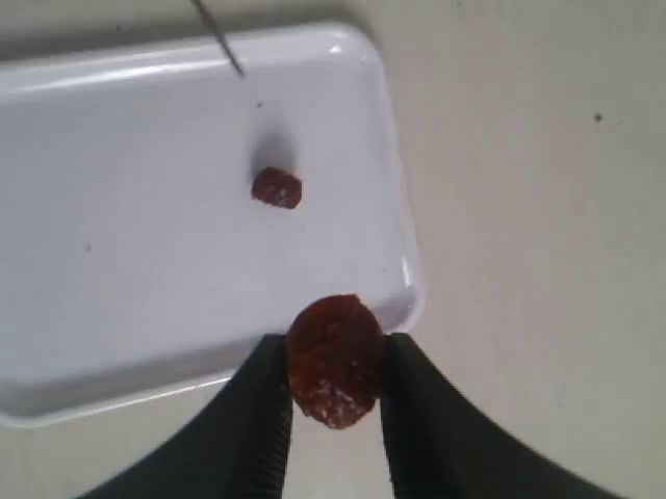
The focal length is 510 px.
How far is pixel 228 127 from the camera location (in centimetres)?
29.6

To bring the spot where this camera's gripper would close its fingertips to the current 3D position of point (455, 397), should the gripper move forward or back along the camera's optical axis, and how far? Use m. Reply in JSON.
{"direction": "back", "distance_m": 0.032}

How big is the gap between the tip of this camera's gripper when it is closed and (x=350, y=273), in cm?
19.6

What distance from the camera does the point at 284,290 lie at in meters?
0.309

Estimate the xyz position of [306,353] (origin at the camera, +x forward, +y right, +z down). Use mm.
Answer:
(110, -5, 27)

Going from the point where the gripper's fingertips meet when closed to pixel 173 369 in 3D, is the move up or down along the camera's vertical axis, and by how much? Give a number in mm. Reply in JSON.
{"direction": "down", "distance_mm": 48}

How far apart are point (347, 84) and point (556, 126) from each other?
0.467 feet

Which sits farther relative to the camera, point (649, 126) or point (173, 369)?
point (649, 126)

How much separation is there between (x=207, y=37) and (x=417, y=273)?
0.185m

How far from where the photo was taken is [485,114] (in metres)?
0.328

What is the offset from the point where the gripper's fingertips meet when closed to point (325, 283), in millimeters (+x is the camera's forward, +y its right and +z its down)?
(193, -5, -1)

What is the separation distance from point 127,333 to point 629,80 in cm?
35.7

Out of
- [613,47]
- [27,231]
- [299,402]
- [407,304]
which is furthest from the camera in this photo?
[613,47]

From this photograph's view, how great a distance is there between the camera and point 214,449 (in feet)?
0.237

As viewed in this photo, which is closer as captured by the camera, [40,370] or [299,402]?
[299,402]

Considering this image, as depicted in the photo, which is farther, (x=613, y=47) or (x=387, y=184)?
(x=613, y=47)

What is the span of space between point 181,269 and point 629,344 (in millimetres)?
305

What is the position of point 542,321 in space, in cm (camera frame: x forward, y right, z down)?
(34.5, 14.1, 6.2)

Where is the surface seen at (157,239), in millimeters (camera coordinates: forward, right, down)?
(293, -99, 6)

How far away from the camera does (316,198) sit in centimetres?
30.9

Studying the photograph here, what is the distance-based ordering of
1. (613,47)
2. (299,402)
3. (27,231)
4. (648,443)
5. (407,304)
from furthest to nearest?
(648,443) → (613,47) → (407,304) → (27,231) → (299,402)

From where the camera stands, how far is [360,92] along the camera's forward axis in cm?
31.0

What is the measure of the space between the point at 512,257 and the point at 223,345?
0.632 ft

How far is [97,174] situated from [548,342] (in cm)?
30.1

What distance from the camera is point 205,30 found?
0.292 meters

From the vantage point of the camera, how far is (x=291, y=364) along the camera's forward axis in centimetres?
11.0

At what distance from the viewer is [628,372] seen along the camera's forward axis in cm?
36.1
